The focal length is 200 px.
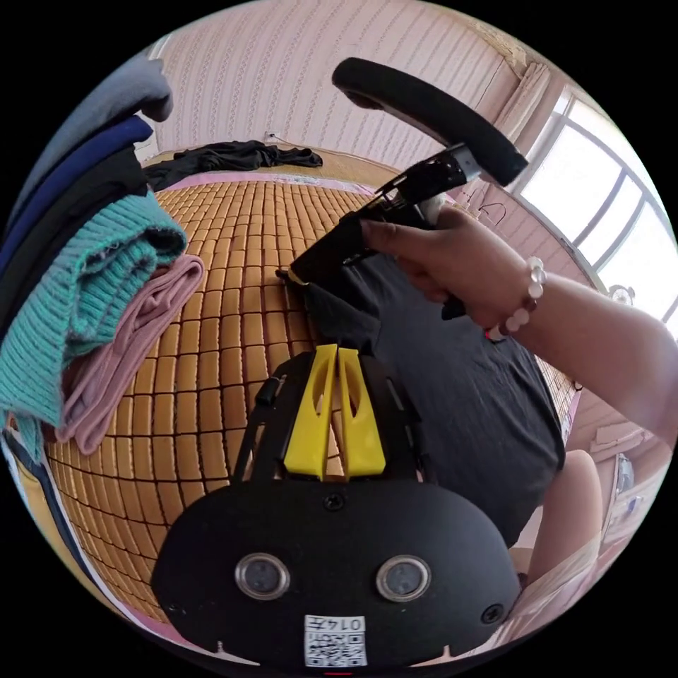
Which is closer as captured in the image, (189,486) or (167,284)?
(189,486)

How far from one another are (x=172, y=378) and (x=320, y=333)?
0.565 ft

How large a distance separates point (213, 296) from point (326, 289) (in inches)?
5.93

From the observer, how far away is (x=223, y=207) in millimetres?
322

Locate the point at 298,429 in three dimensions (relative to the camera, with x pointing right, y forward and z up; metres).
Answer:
(-0.017, 0.072, -0.032)

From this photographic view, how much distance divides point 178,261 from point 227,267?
79 mm

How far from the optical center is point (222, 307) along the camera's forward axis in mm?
210

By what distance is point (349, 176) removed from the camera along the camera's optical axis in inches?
26.65

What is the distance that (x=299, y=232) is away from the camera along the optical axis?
0.33 m

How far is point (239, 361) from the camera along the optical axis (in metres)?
0.19

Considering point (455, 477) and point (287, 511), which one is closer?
point (287, 511)

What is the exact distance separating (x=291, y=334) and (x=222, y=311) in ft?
0.29

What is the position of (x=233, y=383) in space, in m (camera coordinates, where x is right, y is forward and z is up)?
(-0.105, 0.175, -0.037)

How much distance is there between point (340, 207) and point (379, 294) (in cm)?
32.2

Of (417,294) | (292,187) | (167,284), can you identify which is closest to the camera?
(167,284)

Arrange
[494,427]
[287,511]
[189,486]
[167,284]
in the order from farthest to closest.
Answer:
[494,427]
[167,284]
[189,486]
[287,511]

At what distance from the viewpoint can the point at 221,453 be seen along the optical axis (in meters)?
0.14

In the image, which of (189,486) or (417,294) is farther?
(417,294)

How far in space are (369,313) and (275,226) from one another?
0.25 meters

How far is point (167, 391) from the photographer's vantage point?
0.15 metres

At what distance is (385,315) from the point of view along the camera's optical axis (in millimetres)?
277

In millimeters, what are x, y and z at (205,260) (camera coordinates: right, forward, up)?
(-200, 236, 124)

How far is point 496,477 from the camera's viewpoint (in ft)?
0.63
